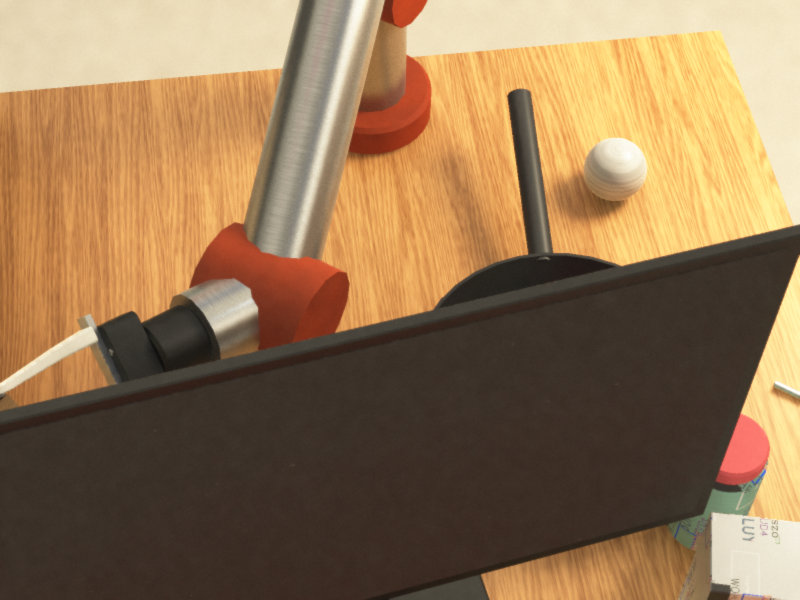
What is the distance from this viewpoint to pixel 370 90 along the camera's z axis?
1366 millimetres

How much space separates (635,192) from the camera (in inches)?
53.30

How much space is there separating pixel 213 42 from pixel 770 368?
4.852 feet

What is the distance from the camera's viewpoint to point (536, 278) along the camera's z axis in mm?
1287

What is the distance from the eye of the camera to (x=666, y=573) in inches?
45.51

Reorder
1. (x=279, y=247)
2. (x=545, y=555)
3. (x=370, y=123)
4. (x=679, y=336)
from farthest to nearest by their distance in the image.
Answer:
(x=370, y=123) → (x=279, y=247) → (x=545, y=555) → (x=679, y=336)

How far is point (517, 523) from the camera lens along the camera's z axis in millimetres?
994

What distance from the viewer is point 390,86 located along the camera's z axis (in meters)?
1.371

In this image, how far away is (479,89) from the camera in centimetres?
145.6

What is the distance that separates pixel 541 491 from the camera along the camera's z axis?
38.09 inches

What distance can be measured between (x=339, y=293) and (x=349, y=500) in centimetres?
30.4

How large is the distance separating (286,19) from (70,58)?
1.197 ft

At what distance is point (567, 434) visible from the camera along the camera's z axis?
0.917 meters

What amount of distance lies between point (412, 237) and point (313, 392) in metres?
0.563

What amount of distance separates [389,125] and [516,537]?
49.4 cm

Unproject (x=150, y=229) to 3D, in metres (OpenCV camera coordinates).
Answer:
(-0.222, -0.063, 1.347)

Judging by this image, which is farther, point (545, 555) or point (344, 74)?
point (344, 74)

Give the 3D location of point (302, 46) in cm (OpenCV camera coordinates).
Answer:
(-7.6, -19.8, 118.2)

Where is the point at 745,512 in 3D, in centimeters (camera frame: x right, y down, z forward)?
(25.7, 15.8, 112.3)

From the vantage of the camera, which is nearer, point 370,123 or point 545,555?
point 545,555

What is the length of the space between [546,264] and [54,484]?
0.591 m

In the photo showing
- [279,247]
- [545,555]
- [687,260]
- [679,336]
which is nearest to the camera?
[687,260]

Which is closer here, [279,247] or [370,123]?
[279,247]
